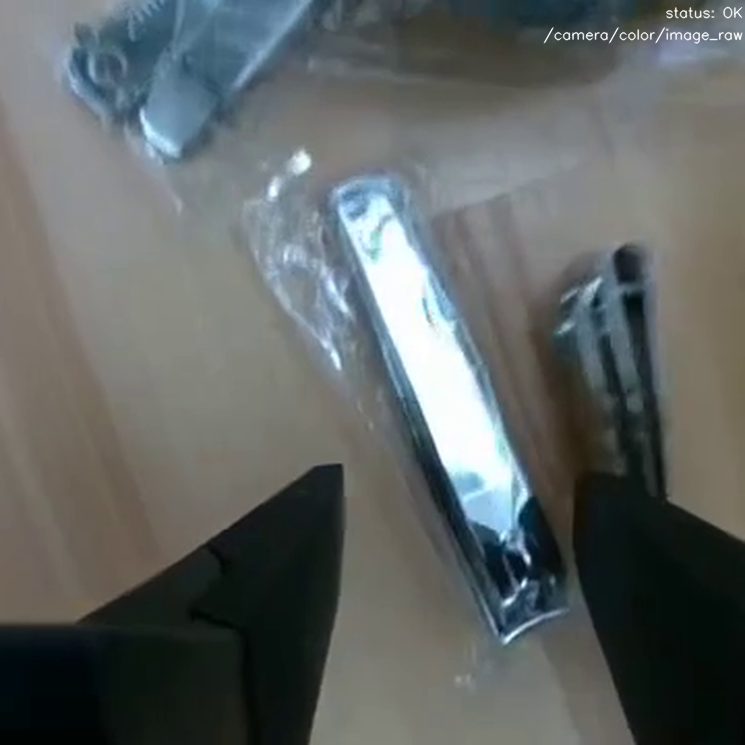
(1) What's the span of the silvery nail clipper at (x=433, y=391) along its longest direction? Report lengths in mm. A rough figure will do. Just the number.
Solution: 80
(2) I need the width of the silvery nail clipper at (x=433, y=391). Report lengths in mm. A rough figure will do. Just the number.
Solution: 16
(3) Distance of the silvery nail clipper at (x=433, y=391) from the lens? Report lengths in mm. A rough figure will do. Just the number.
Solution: 110
